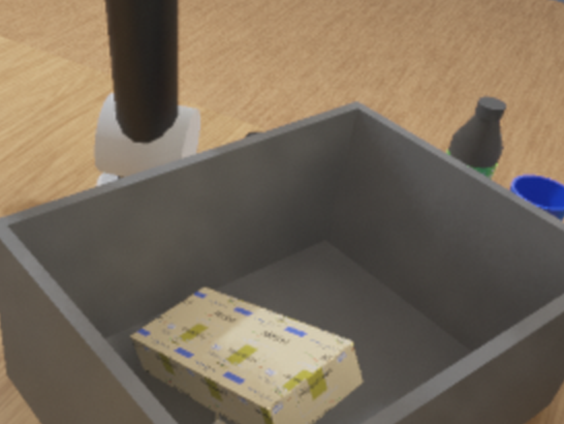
distance camera to the surface at x=341, y=222	83 centimeters.
Distance (the surface at x=306, y=106, the surface at x=341, y=222)	192 centimeters.
the surface at x=3, y=52 depth (from camera)	113 centimeters.
real distance the surface at x=234, y=369 to the surface at x=139, y=305	17 centimeters.
